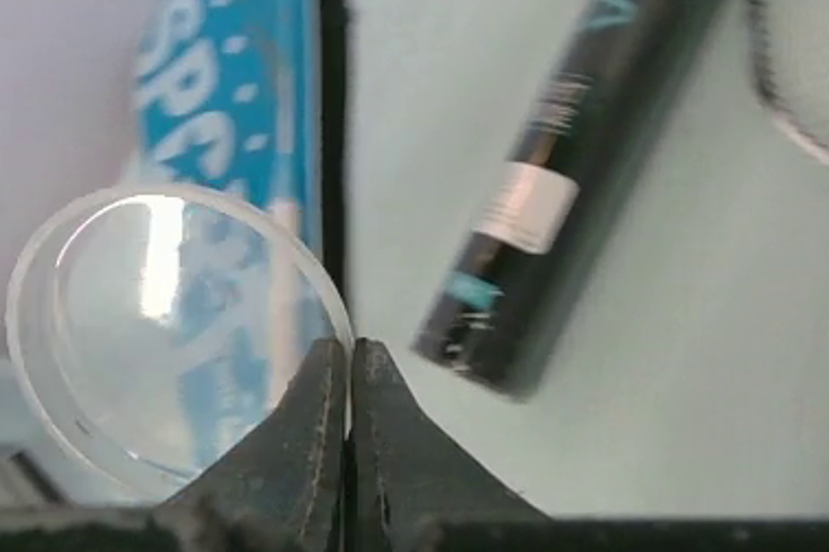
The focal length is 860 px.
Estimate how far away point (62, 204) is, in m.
0.902
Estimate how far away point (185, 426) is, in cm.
17.4
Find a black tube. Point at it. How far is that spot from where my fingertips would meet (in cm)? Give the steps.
Where the fingertips would meet: at (351, 352), depth ≈ 14.9 cm
Black tube: at (516, 277), depth ≈ 45.2 cm
Ahead = object depth − fingertip depth = 45.2 − 14.9 = 30.3 cm
Right of the fingertips ≈ 8.4 cm
Down from the fingertips ≈ -0.5 cm
Distance = √(ahead² + right² + down²) = √(30.3² + 8.4² + (-0.5)²) = 31.4 cm
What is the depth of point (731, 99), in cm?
47.0
